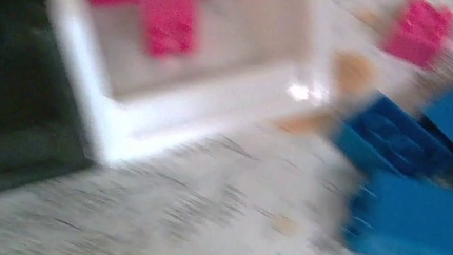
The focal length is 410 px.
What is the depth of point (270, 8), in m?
0.223
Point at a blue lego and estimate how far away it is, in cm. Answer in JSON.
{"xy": [379, 139], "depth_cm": 20.9}
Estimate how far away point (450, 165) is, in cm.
20.1
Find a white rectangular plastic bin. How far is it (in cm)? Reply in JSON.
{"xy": [244, 13], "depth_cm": 25.8}
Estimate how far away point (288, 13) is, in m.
0.206
